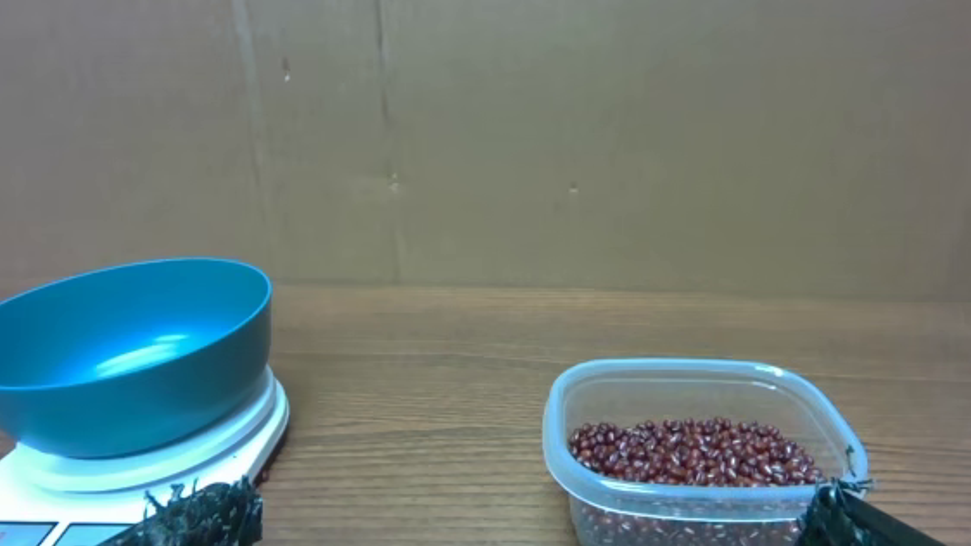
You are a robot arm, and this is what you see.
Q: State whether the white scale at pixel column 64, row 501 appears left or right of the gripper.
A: Left.
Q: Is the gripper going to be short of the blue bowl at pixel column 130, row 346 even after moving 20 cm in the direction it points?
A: Yes.
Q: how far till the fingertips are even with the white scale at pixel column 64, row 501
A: 0.161 m.
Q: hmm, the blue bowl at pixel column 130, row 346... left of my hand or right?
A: Left.
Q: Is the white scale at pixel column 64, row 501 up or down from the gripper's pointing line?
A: Down.
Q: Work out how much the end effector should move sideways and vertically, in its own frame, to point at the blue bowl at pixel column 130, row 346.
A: 0.296 m to the left, then 0.122 m down.
